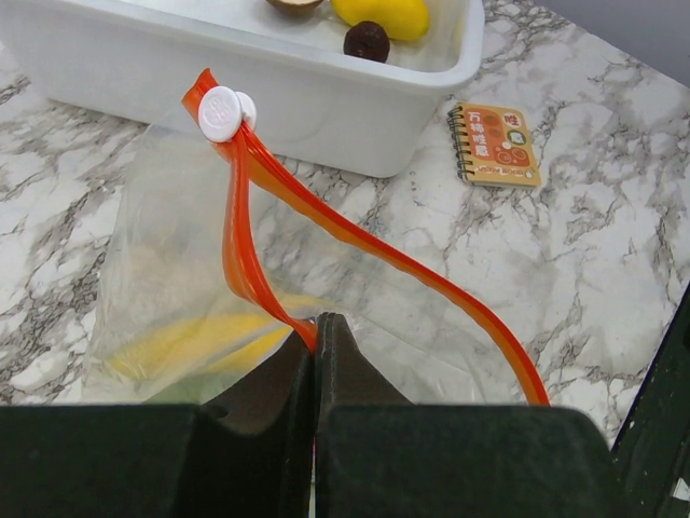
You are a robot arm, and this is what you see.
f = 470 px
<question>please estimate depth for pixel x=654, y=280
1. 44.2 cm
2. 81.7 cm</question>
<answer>1</answer>
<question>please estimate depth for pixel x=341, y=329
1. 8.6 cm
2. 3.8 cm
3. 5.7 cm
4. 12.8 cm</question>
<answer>4</answer>
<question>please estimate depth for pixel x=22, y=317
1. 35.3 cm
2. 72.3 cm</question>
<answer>1</answer>
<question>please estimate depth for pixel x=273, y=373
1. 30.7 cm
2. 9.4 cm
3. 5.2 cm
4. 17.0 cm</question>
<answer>2</answer>
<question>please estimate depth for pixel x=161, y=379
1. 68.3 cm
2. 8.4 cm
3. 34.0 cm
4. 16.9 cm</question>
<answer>3</answer>
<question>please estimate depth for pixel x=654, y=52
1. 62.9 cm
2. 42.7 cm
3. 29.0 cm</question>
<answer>1</answer>
